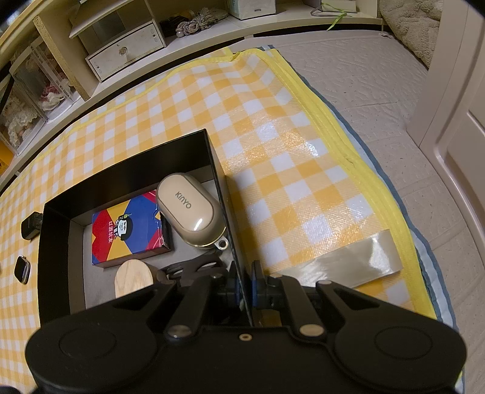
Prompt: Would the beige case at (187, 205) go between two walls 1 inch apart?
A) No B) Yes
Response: A) No

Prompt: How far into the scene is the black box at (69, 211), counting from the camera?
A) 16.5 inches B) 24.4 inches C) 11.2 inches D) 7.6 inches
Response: D) 7.6 inches

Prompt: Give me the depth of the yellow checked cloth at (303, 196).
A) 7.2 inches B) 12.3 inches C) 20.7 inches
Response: A) 7.2 inches

